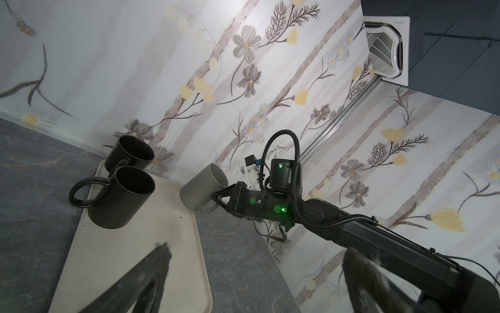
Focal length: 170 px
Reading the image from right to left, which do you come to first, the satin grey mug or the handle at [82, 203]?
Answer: the satin grey mug
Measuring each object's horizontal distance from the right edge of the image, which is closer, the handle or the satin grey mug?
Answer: the satin grey mug
